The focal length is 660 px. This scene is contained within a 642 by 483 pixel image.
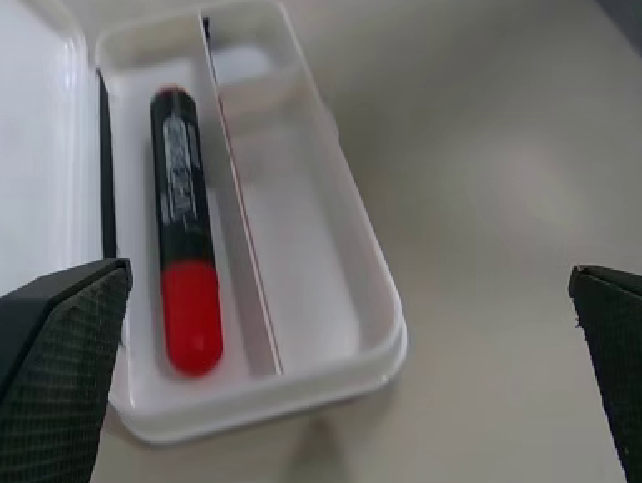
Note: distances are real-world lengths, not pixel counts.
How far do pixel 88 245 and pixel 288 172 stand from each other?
0.245ft

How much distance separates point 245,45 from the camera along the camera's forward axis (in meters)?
0.292

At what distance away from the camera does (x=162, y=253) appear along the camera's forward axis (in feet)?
0.662

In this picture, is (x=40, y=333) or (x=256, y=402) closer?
(x=40, y=333)

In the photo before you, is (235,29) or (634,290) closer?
(634,290)

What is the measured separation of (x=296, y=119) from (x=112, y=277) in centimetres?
16.6

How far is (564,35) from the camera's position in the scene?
27.9 centimetres

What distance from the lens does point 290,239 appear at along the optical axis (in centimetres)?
22.0

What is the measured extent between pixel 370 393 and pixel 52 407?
12.1 centimetres

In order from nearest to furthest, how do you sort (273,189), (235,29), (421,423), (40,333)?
(40,333), (421,423), (273,189), (235,29)

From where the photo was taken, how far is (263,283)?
0.686ft

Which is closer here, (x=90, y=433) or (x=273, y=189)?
(x=90, y=433)

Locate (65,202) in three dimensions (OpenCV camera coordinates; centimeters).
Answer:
(-8.1, -1.2, 20.7)

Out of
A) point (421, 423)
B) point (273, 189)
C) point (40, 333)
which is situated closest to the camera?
point (40, 333)

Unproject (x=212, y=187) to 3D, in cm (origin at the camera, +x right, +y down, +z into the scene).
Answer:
(-3.9, -1.9, 23.2)

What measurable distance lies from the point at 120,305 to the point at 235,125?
0.163m

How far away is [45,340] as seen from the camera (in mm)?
71

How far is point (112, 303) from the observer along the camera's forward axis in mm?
96

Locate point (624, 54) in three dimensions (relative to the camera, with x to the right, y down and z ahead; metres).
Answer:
(0.123, -0.076, 0.267)

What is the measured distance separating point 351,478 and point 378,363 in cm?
3.1

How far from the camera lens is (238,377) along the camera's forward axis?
18.6 cm

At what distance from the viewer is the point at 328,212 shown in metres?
0.225
